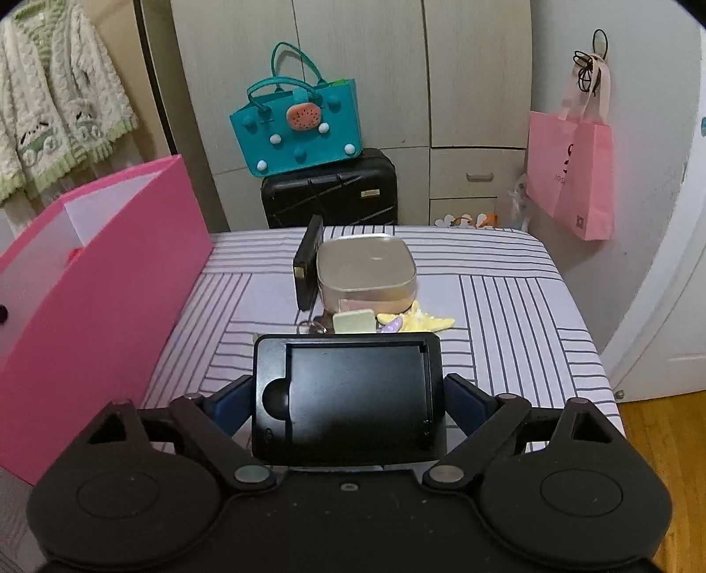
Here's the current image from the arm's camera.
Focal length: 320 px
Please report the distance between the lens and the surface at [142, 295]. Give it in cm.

Depth: 21 centimetres.

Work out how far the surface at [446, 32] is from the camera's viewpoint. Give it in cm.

Depth: 66 centimetres.

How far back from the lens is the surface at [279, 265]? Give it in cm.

It's about 30 centimetres away.

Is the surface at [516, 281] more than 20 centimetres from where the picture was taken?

Yes

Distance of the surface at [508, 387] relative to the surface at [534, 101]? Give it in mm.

Looks like 1069 millimetres.

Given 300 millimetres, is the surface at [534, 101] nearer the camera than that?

No

